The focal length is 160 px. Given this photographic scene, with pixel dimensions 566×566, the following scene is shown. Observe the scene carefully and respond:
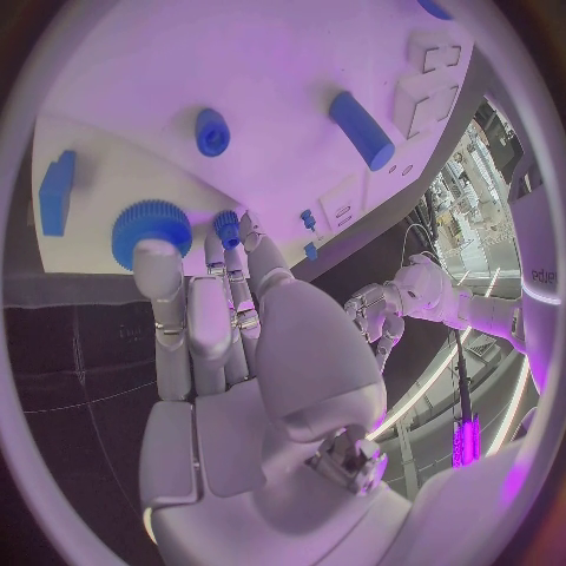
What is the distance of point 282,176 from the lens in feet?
0.35

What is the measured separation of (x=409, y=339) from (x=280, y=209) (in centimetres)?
137.5

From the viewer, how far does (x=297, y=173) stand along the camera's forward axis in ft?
0.36

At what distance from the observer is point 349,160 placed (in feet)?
0.39

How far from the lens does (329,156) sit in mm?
105

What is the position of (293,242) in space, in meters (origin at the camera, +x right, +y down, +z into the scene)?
(0.022, -0.048, 0.234)

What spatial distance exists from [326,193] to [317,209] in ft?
0.07

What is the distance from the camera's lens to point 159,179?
65mm

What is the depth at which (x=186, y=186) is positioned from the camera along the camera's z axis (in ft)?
0.26

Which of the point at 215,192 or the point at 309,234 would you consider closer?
the point at 215,192

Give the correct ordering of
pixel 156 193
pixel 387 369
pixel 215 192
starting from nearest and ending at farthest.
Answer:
pixel 156 193
pixel 215 192
pixel 387 369

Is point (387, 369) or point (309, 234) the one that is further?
point (387, 369)

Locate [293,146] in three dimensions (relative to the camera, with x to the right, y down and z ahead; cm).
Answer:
(0.9, -6.7, 8.4)

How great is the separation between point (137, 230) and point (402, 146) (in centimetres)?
24.2

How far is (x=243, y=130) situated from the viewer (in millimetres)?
62

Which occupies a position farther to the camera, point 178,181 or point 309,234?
point 309,234

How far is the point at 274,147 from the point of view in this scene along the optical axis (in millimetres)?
80

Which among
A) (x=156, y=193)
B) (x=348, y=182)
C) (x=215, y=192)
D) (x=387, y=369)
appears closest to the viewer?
(x=156, y=193)

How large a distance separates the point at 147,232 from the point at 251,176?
0.07 meters

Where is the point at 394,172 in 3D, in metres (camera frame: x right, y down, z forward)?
(0.158, -0.120, 0.162)

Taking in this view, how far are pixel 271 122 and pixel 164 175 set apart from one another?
0.06 metres

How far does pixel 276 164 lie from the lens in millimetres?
92

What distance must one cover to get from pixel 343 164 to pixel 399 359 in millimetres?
1332
